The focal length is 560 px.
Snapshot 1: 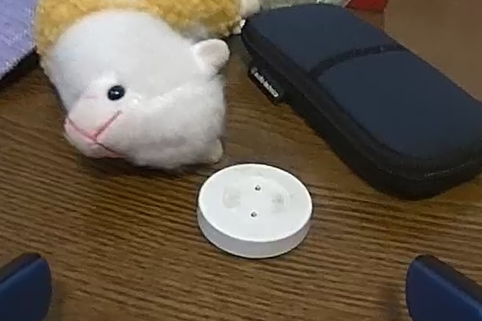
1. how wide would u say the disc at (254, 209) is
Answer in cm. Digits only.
4.1
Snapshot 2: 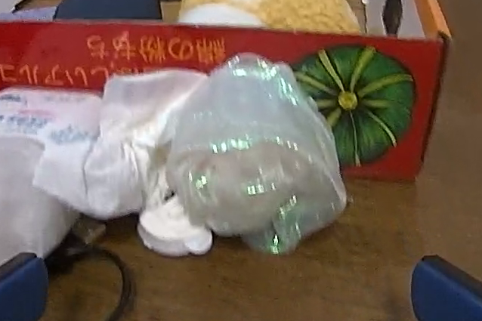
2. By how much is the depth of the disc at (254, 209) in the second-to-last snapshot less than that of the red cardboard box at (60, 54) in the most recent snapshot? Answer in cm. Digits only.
3.7
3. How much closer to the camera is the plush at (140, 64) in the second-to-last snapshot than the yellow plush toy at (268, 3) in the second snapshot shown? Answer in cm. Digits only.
8.9
